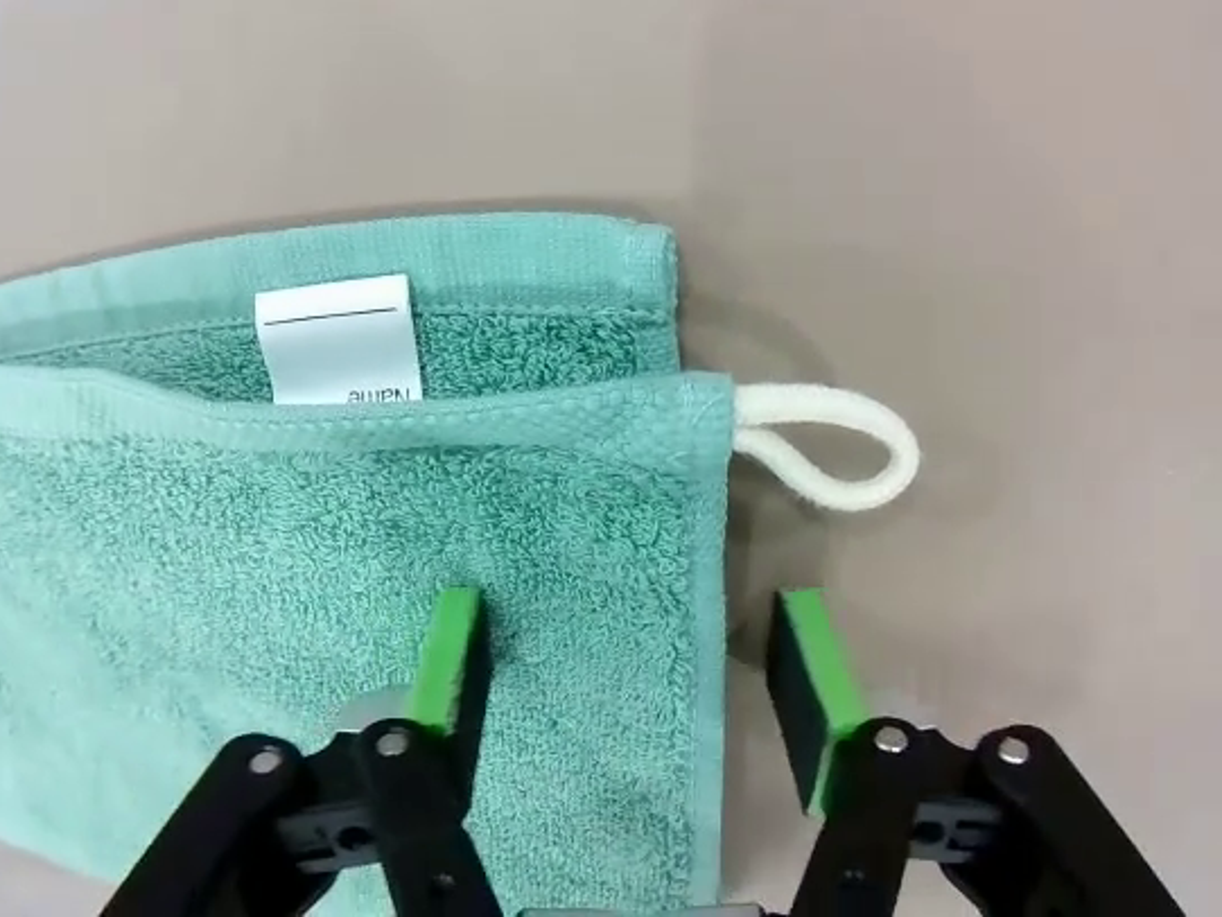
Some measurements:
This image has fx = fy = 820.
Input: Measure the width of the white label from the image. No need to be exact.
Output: 2 centimeters.
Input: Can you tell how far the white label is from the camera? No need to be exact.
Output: 14 centimeters.
